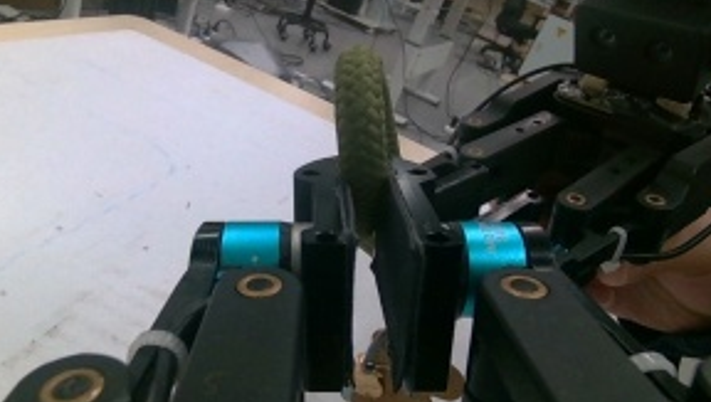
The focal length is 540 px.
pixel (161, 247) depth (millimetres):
266
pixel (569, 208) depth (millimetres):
160
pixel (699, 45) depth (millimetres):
175
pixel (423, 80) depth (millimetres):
3393
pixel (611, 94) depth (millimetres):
200
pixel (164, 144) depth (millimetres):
357
